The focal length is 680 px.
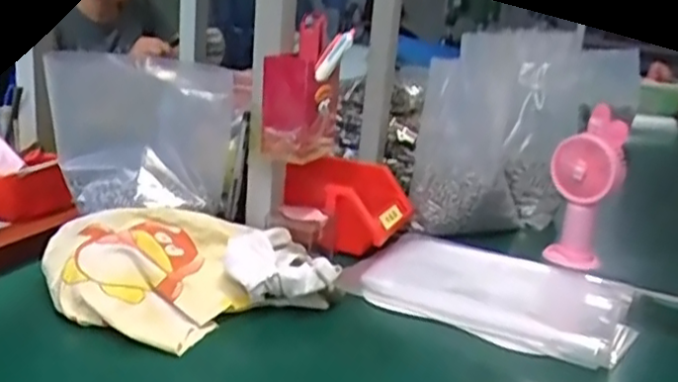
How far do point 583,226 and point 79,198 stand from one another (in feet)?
1.883

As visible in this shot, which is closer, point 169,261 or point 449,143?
point 169,261

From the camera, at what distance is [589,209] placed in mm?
772

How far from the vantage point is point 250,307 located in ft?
2.038

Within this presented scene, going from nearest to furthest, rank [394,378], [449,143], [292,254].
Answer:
[394,378] < [292,254] < [449,143]

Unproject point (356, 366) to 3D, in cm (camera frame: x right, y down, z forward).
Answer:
(1.5, 15.3, 59.8)

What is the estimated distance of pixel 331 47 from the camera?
69.7 centimetres

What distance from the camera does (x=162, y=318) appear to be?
57.7 cm

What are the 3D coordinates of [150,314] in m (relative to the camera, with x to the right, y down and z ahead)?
(-0.158, 0.103, 0.575)

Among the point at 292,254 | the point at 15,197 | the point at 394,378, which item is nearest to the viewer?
the point at 394,378

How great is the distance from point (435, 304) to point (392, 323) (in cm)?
4.5

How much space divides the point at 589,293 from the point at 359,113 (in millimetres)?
484

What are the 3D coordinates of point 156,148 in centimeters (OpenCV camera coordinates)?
(-18.8, -4.3, 70.8)

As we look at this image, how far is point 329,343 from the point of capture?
0.609 m

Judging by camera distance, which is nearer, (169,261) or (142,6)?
(169,261)

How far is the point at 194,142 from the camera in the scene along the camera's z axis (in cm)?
69.6

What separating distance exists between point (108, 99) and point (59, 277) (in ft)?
0.659

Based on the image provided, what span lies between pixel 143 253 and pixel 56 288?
0.255ft

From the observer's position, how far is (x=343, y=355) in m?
0.604

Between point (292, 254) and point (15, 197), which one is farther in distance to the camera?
point (15, 197)

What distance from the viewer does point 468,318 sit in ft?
2.038

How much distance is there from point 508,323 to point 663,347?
14.4cm

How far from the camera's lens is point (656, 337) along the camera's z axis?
2.057 ft
